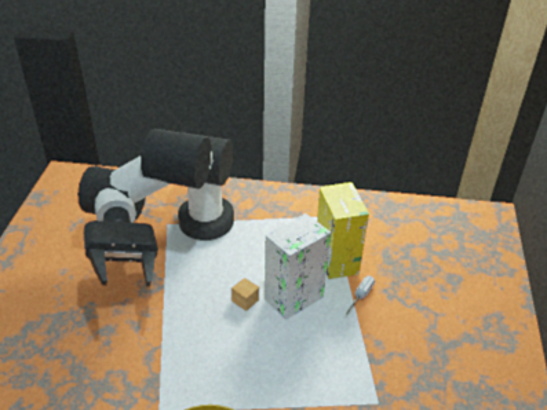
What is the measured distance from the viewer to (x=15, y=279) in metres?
1.207

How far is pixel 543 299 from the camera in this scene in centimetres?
114.6

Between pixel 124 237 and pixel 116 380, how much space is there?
0.794ft

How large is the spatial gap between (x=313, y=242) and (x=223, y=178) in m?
0.259

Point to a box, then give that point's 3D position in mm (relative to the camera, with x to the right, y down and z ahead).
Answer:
[295,264], at (37, 100, 1070)

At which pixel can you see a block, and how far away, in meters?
[245,293], 1.144 meters

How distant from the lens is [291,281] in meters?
1.089

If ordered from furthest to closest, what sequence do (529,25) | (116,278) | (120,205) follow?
(529,25)
(116,278)
(120,205)

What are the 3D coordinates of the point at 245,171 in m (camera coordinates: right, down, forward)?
(-0.125, -0.152, 2.889)

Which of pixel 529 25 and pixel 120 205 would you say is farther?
pixel 529 25

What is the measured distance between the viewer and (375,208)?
1.397 meters

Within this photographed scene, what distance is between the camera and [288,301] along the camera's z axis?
3.671ft

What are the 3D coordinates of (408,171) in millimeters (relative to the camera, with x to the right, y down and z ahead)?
(591, -146, 2904)

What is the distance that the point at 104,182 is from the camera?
1.127 metres

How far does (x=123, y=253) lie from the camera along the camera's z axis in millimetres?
1029

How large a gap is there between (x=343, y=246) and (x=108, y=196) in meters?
0.435

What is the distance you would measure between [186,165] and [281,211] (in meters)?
0.378

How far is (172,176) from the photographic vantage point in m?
1.069
